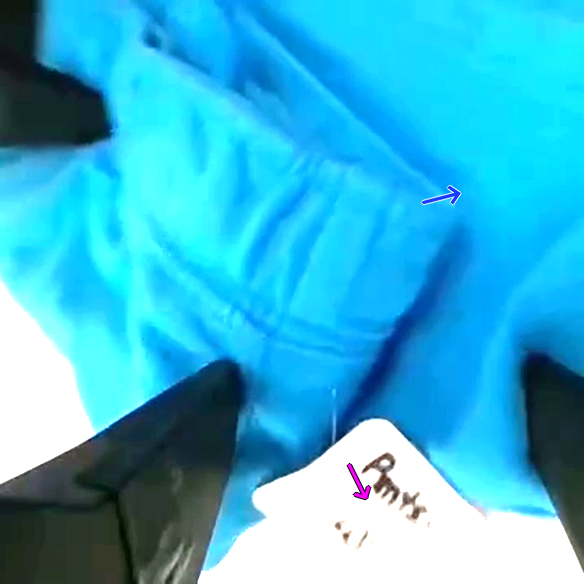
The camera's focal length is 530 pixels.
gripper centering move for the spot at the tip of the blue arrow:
Right 1.9 cm, then up 3.5 cm
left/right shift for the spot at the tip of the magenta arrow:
Left 0.2 cm
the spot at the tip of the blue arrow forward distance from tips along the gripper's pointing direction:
2.5 cm
